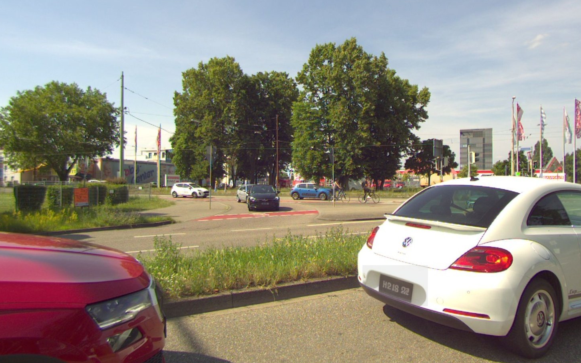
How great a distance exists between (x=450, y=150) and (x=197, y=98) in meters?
42.2

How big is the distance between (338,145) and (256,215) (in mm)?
41237

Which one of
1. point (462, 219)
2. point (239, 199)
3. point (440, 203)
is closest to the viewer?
point (462, 219)

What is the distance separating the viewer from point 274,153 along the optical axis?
237ft

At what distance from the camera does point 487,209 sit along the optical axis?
3.40 metres

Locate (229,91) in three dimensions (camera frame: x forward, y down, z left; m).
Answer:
(66.69, -14.71, 10.31)

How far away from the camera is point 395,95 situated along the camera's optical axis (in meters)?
61.3

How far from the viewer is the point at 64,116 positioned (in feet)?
248

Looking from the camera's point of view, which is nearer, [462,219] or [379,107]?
[462,219]

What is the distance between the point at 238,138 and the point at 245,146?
2.67 metres

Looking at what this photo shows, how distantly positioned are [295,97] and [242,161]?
15.8m

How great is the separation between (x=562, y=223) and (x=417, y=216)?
134 centimetres

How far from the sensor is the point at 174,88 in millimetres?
72813

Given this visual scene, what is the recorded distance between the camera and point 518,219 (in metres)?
3.55

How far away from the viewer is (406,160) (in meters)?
68.2

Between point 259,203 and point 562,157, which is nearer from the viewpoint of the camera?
point 259,203

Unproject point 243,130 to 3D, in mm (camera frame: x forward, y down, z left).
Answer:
(69608, -8753, 8251)

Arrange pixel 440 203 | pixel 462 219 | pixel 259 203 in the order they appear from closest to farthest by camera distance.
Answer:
pixel 462 219 < pixel 440 203 < pixel 259 203

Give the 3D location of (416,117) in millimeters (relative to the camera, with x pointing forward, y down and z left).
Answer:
(64788, -10126, -20621)

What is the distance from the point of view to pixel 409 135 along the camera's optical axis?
2426 inches

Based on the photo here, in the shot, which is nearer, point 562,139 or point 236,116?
point 562,139

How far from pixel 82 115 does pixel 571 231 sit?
85.4 metres

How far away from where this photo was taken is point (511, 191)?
373 cm
